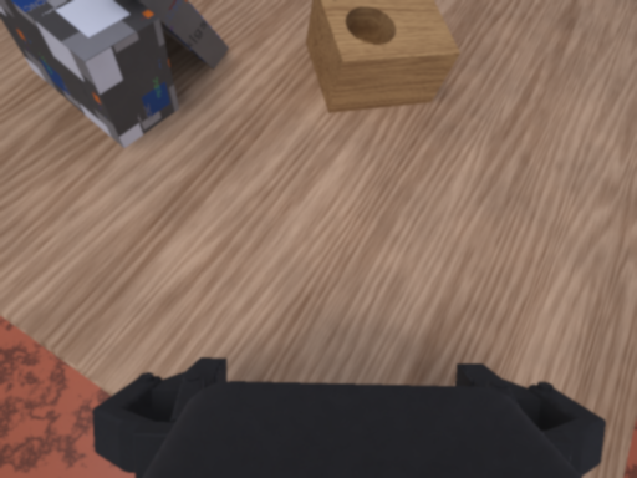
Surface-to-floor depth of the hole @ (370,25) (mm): 25
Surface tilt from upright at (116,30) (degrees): 90
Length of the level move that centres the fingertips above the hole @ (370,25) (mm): 221
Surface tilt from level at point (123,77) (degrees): 90
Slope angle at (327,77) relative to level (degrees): 90
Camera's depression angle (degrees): 65
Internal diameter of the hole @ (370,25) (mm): 34
